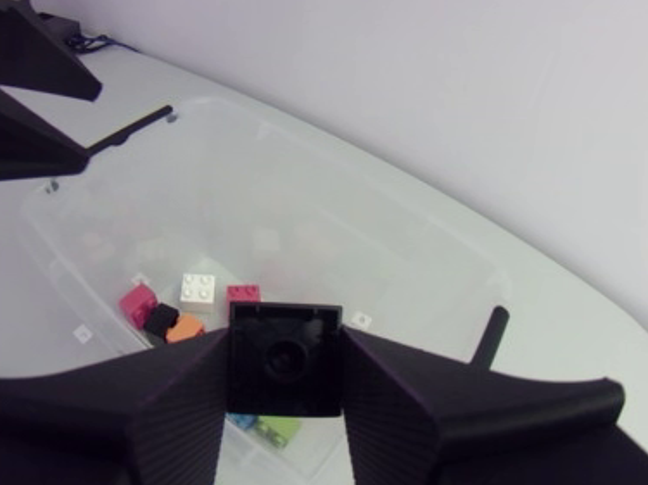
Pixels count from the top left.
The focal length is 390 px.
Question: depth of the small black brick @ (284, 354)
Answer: 10.1 cm

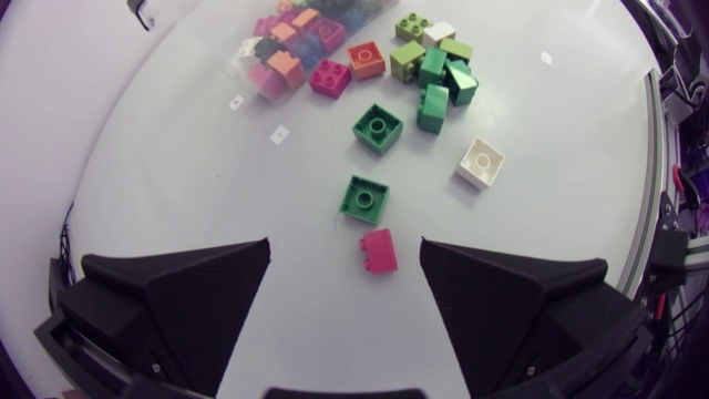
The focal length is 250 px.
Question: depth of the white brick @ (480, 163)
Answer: 18.5 cm

